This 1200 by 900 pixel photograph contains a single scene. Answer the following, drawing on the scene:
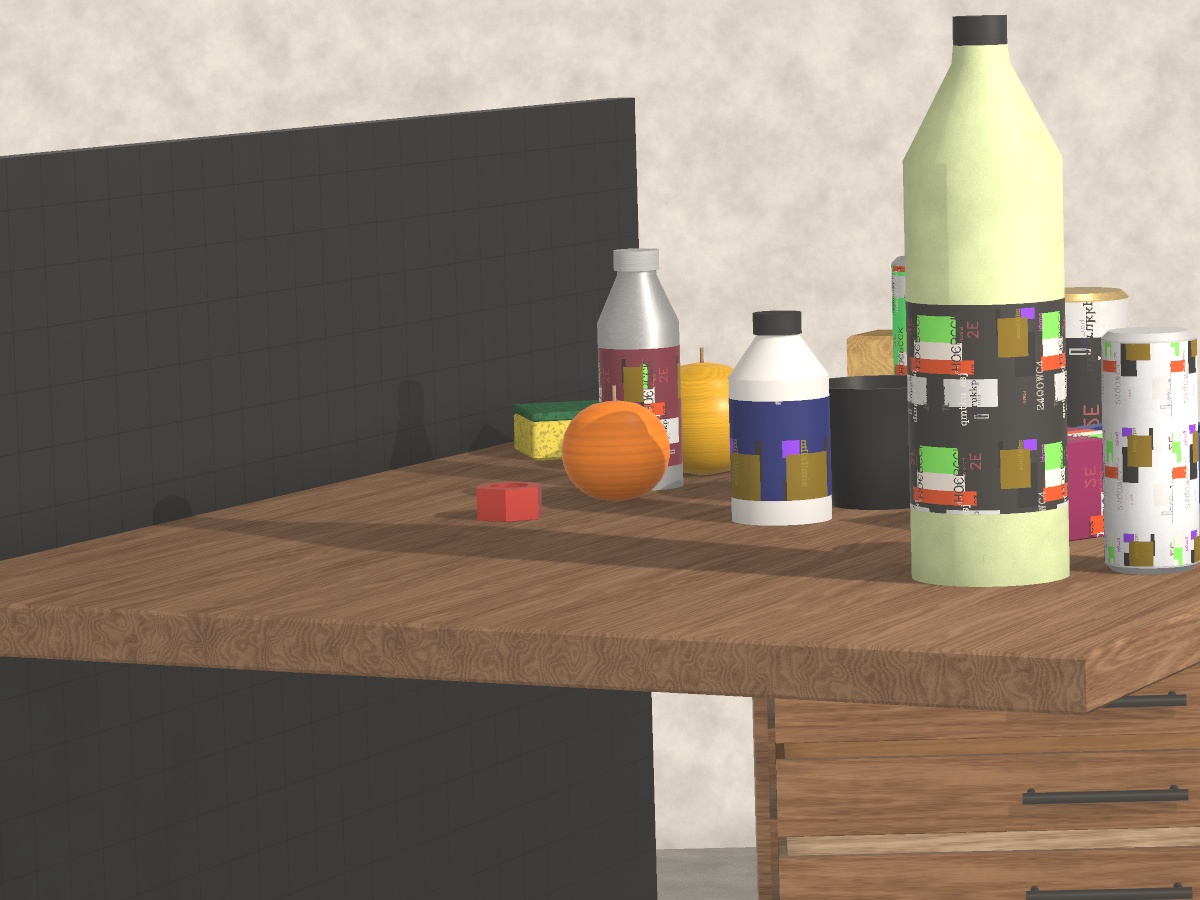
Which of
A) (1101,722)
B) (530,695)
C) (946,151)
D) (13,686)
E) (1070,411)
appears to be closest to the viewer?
(946,151)

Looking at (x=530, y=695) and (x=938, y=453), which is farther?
(x=530, y=695)

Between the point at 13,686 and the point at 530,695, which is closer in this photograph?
the point at 13,686

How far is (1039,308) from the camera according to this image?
8.156 feet

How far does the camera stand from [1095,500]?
267.9 cm

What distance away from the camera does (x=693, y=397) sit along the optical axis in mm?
3020

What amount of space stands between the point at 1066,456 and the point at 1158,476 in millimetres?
52

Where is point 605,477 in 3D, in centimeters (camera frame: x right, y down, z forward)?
(0.4, 1.8, 289.8)

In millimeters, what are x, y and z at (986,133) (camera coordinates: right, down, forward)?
(210, -172, 2475)

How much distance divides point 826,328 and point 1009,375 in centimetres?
310.0

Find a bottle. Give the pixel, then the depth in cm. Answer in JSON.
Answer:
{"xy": [643, 349], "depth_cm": 296.7}

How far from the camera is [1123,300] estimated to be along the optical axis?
9.708 feet

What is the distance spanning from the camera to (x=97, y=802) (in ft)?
9.262

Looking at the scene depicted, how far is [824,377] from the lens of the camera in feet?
9.148

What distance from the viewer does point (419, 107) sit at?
556.0 cm

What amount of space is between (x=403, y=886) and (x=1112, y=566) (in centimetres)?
79.9

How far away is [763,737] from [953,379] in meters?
1.907

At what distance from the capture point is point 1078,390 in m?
2.950
